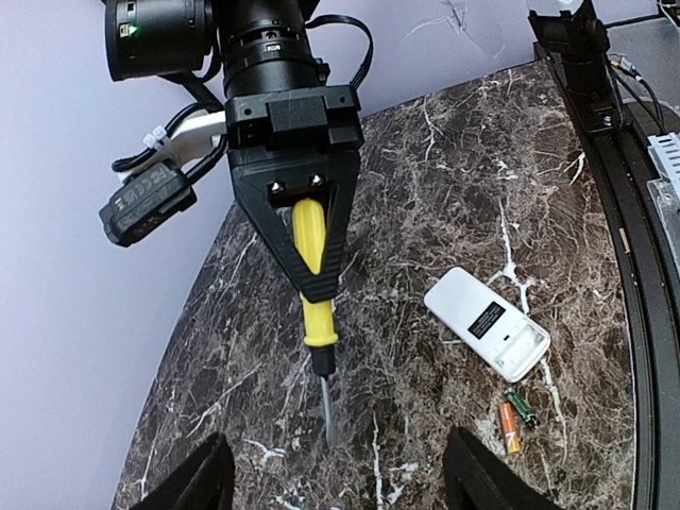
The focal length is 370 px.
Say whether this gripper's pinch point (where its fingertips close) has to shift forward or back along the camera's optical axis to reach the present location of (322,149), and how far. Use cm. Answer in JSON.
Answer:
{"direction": "forward", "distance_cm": 8.8}

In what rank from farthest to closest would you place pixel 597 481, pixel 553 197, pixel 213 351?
1. pixel 213 351
2. pixel 553 197
3. pixel 597 481

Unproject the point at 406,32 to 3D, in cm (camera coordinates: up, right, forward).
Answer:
(42.6, 14.3, 59.6)

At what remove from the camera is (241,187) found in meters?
0.173

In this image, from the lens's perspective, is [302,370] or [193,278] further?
[193,278]

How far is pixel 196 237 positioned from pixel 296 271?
0.648m

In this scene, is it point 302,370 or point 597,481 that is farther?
point 302,370

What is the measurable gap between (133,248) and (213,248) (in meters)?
0.172

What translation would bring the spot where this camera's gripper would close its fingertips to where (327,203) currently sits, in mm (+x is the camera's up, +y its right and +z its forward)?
(83, -4, 104)

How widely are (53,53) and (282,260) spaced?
0.754m

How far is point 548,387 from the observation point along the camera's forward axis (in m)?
0.253

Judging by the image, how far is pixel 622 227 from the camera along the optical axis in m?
0.283

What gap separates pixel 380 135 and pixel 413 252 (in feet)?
0.963

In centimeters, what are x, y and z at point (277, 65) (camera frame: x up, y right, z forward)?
(10.3, -2.9, 17.8)

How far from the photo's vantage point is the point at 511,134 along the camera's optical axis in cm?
44.2

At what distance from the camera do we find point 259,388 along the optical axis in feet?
1.443

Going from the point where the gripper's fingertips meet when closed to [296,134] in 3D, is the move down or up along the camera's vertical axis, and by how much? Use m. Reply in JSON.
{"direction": "up", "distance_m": 0.111}

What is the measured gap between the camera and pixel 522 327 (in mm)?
284

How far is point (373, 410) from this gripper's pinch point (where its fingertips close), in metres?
0.267

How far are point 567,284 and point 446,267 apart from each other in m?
0.136

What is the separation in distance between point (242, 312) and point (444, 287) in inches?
12.84

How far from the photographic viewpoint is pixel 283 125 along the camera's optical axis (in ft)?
0.517

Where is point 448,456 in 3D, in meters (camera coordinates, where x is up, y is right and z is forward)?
(-0.056, 0.033, 0.088)

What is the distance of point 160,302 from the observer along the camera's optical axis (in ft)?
2.214

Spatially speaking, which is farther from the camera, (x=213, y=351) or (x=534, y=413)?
(x=213, y=351)

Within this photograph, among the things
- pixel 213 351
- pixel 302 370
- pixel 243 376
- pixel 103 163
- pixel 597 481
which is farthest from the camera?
pixel 103 163

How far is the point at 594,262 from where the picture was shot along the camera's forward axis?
0.284 meters
